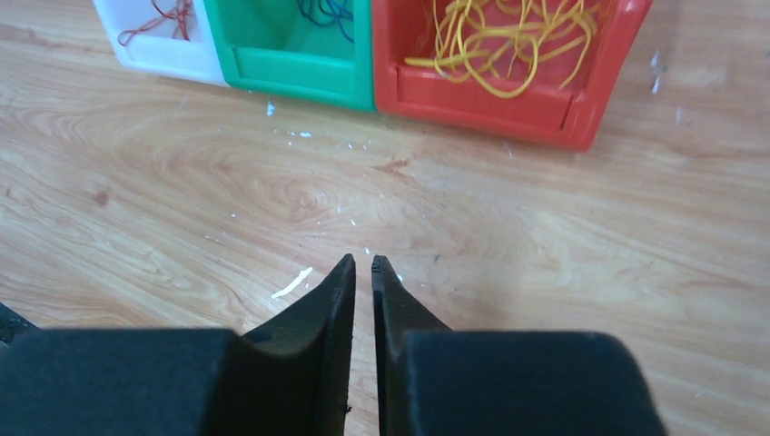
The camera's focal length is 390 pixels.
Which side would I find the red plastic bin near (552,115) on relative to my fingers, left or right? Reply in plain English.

right

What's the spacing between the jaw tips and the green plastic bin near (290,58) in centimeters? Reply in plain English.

It's 16.1 centimeters.

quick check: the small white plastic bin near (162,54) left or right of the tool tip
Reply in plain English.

My answer: left.

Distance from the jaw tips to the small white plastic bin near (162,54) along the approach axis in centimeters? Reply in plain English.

The small white plastic bin near (162,54): 20.0 centimeters.

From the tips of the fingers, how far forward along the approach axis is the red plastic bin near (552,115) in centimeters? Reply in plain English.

Looks like 8.0 centimeters.

